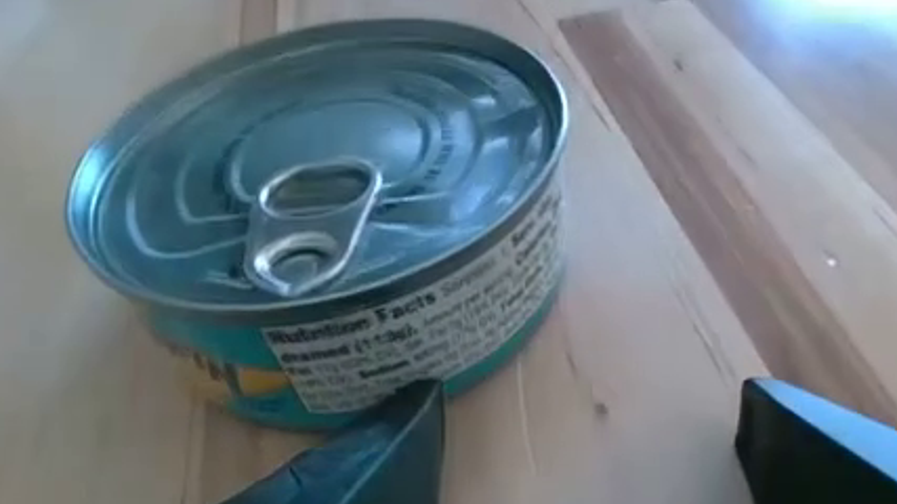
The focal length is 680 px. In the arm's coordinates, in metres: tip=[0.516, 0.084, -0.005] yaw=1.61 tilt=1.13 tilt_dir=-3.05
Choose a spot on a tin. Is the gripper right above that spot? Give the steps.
Tin: pixel (326, 183)
Where the gripper would land: (604, 418)
Offset right in the image ≈ -0.042 m
Offset up in the image ≈ 0.026 m
Image right, in the arm's axes = (cos(yaw), sin(yaw)) = (cos(1.61), sin(1.61)) = (-0.039, 0.999)
Image up, in the arm's axes = (-sin(yaw), cos(yaw)) = (-0.999, -0.039)
Move = offset right × image right + offset up × image up = -0.042 × (-0.039, 0.999) + 0.026 × (-0.999, -0.039) = (-0.024, -0.043) m
Target = tip + move = (0.516, 0.084) + (-0.024, -0.043) = (0.492, 0.041) m
Distance to move = √((-0.024)² + (-0.043)²) = 0.049 m
Lined up (within 0.02 m)? 0.049 ≥ 0.02, so no
